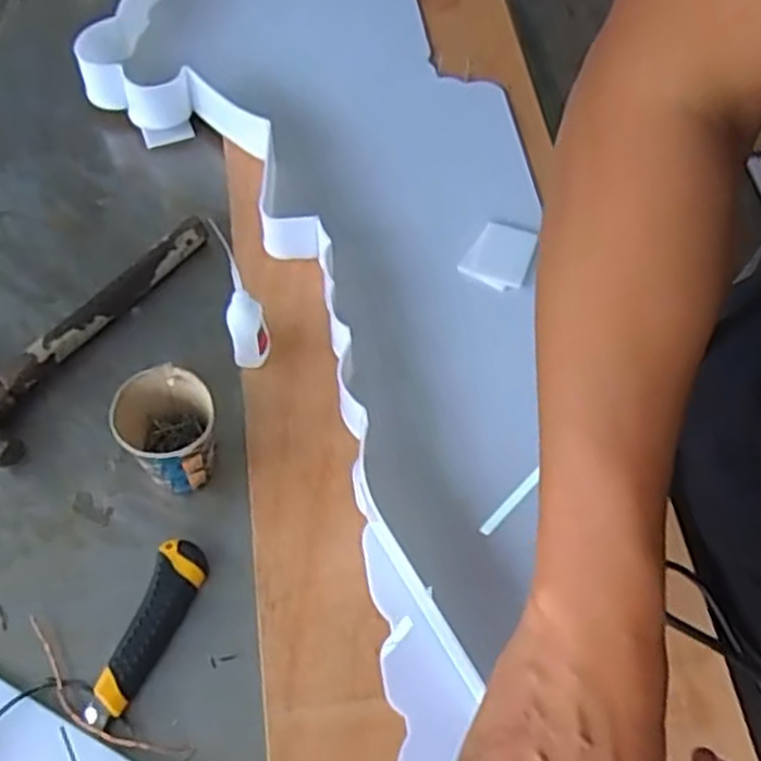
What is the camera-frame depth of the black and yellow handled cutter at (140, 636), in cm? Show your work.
Opposite edges: (193, 543), (104, 730)
Real span parallel to the image plane ~ 15.8 cm
Span in the image = sqrt((193 - 104)**2 + (730 - 543)**2) = 207 px
Focal length ~ 800 px
Depth = focal length * real span / span in the image = 800 * 15.8 / 207 = 61.1 cm
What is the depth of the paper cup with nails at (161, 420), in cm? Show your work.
Opposite edges: (170, 363), (170, 490)
Real span parallel to the image plane ~ 10.3 cm
Span in the image = 490 - 363 = 127 px
Depth = focal length * real span / span in the image = 800 * 10.3 / 127 = 64.9 cm
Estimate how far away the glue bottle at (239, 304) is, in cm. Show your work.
Opposite edges: (215, 221), (248, 370)
Real span parallel to the image plane ~ 12.6 cm
Span in the image = sqrt((248 - 215)**2 + (370 - 221)**2) = 153 px
Depth = focal length * real span / span in the image = 800 * 12.6 / 153 = 65.9 cm
